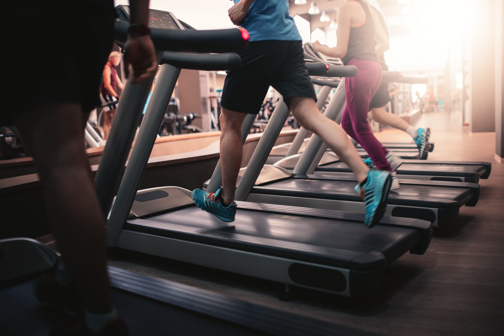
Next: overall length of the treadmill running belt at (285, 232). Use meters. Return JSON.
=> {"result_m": 1.4}
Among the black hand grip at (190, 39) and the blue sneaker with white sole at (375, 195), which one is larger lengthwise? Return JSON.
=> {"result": "black hand grip"}
